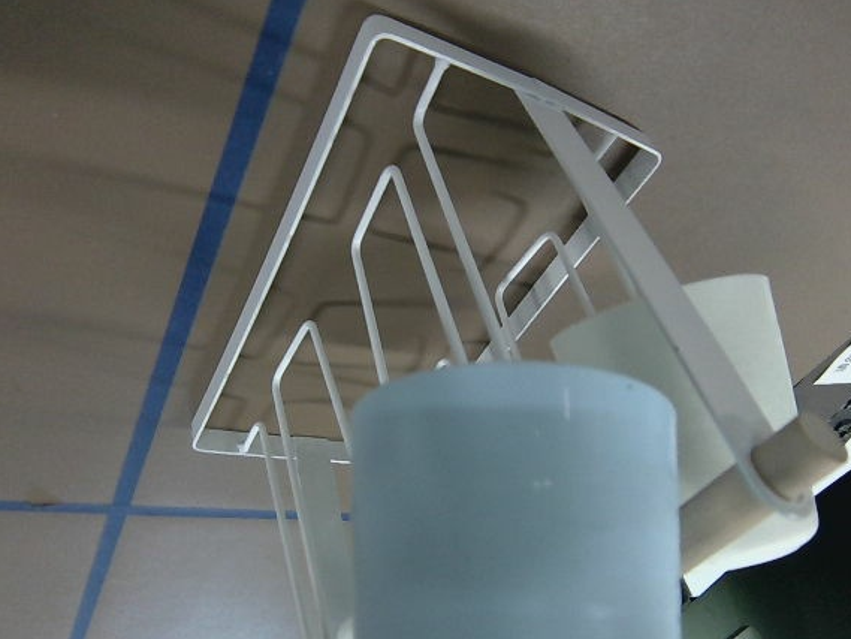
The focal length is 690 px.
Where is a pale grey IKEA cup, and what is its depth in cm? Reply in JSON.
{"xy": [518, 521], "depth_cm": 10.6}
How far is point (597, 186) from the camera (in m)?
0.215
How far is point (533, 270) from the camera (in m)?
0.325
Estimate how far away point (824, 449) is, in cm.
14.0
